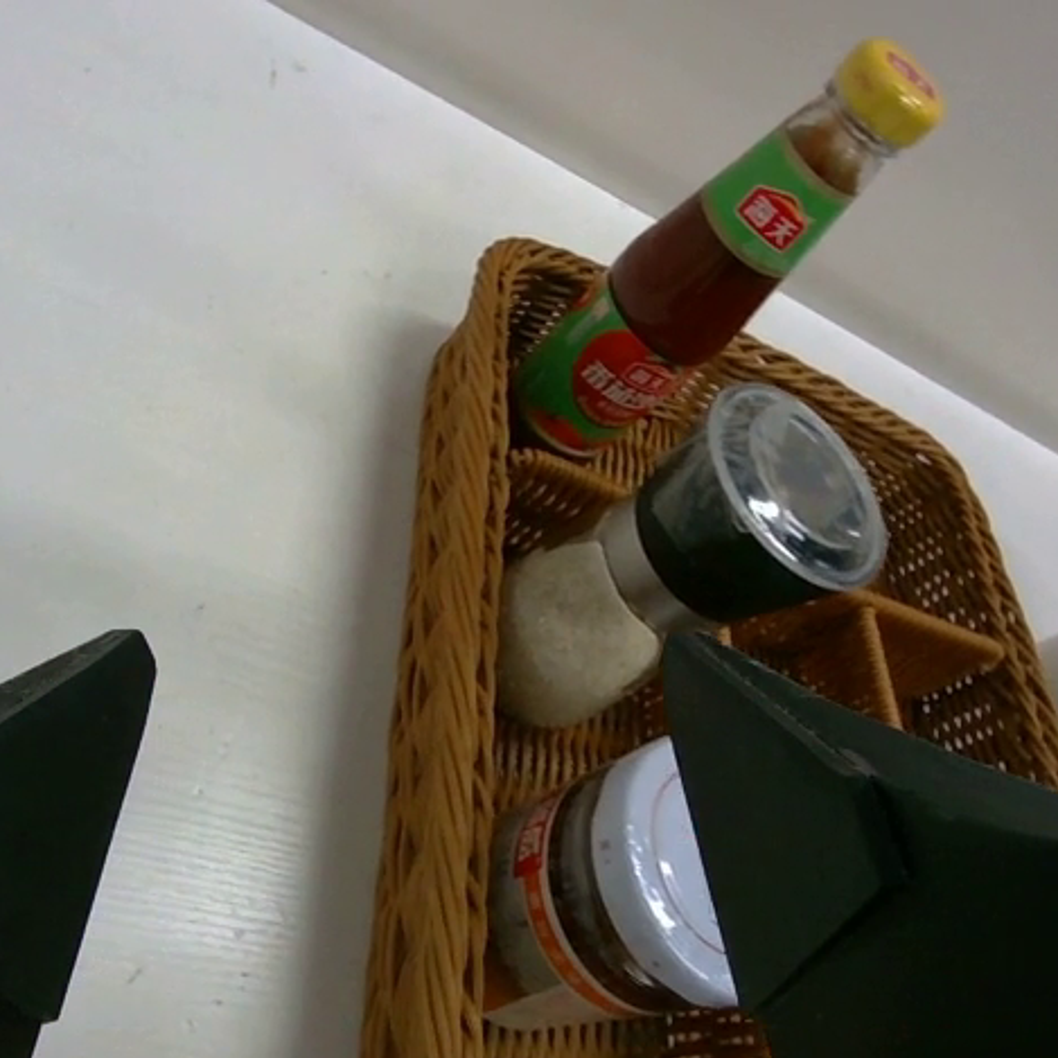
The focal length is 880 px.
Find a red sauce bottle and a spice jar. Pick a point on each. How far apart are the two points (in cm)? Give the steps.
Red sauce bottle: at (684, 287), depth ~ 30.2 cm
Spice jar: at (598, 903), depth ~ 20.4 cm
Gap across the image ~ 18.0 cm
Depth gap = 30.2 - 20.4 = 9.8 cm
Straight-line distance = sqrt(gap across the image**2 + depth gap**2) = sqrt(18.0**2 + 9.8**2) = 20.5 cm
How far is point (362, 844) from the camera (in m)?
0.276
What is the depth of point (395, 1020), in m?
0.231
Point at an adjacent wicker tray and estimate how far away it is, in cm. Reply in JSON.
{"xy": [959, 682], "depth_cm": 40.8}
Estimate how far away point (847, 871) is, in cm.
8.3
